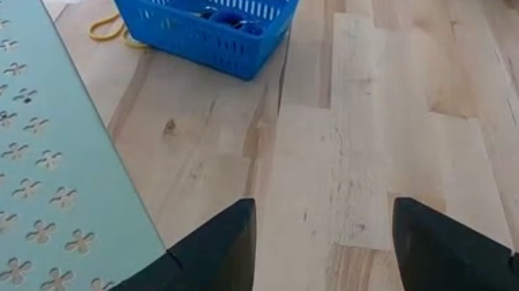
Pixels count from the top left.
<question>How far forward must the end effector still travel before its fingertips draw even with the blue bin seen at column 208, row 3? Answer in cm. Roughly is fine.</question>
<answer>Approximately 37 cm</answer>
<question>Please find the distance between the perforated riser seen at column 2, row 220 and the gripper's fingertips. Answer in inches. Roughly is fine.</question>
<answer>Approximately 3 in</answer>
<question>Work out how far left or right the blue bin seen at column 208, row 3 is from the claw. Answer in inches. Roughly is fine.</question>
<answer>Left: 4 in</answer>
